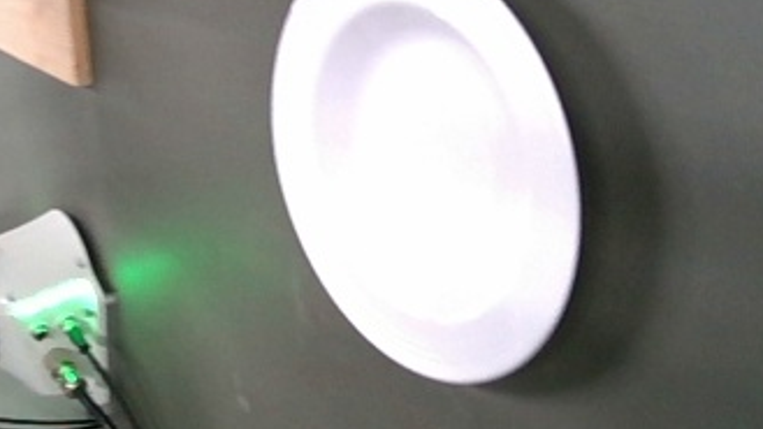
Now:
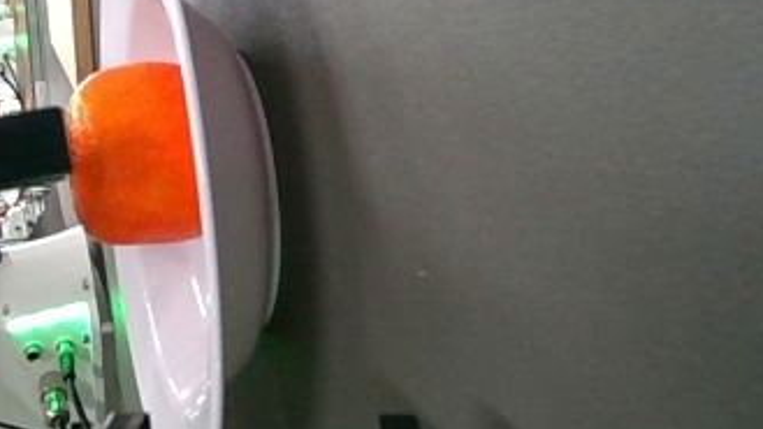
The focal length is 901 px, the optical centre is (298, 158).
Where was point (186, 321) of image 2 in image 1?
[395, 256]
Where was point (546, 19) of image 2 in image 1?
out of view
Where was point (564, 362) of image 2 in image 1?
out of view
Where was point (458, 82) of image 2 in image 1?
out of view
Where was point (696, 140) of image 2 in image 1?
out of view
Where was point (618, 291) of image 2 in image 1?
out of view
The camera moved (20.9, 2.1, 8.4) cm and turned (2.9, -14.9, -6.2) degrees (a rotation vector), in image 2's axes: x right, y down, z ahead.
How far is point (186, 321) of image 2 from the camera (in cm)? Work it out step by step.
Same point in image 1: (395, 256)
Lens distortion: small
Without the rotation = (395, 256) rotated by (-2.9, 14.9, 6.2) degrees = (631, 334)
Parallax in x = 631 - 186 = 445 px
Pixels from centre = 631 - 298 = 333 px
Depth = (focal length * move right - pixels from centre * move ahead) / parallax = (901 * 20.9 - 333 * 8.4) / 445 = (18830.9 - 2797.2) / 445 = 16033.7 / 445 = 36.0 cm
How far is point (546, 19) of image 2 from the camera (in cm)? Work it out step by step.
Same point in image 1: out of view, so can't triangulate
Depth ~ 14.2 cm
